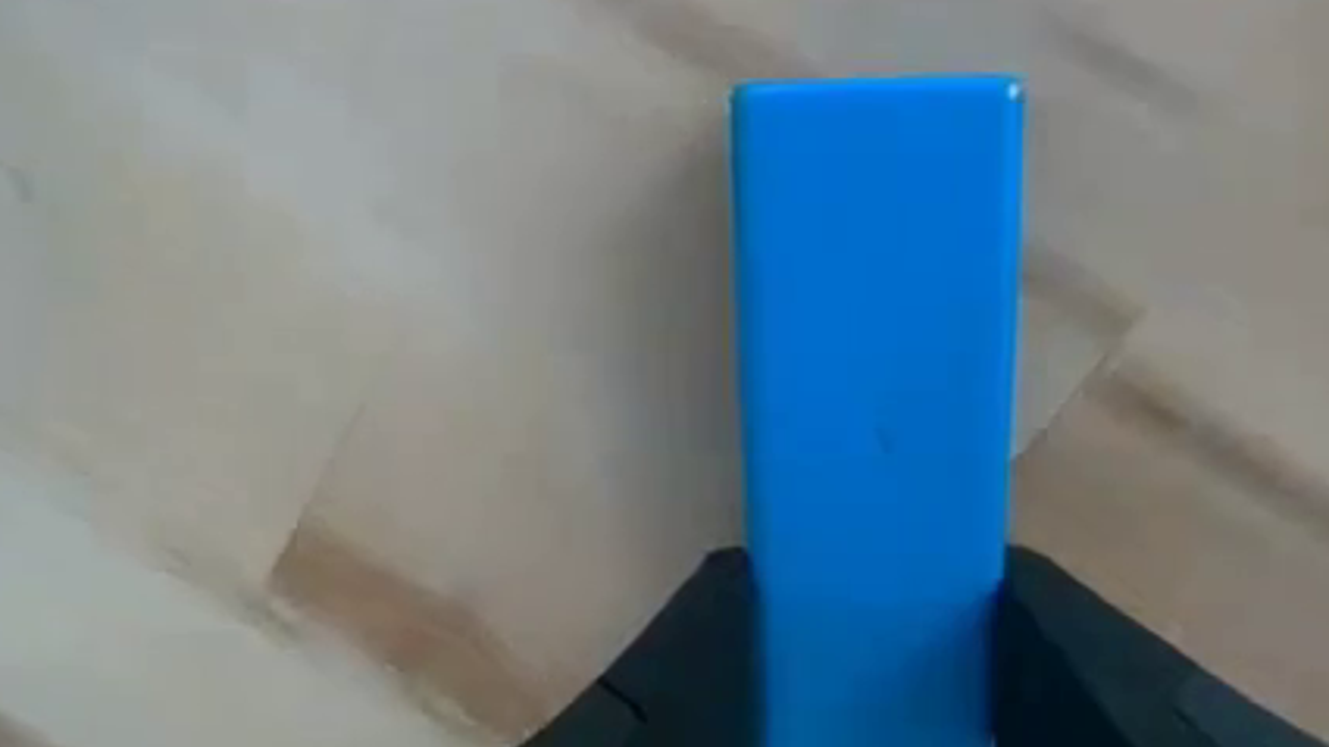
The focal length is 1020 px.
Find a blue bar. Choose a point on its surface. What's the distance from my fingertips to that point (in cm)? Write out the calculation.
Where the fingertips would meet: at (862, 592), depth ≈ 10.9 cm
Blue bar: at (877, 160), depth ≈ 8.0 cm
Ahead = object depth − fingertip depth = 8.0 − 10.9 = -2.9 cm
Right of the fingertips ≈ -0.2 cm
Down from the fingertips ≈ -3.9 cm
Straight-line distance = √(ahead² + right² + down²) = √((-2.9)² + (-0.2)² + (-3.9)²) = 4.9 cm
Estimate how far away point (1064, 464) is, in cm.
10.7
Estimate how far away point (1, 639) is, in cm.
13.3
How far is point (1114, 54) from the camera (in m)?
0.10
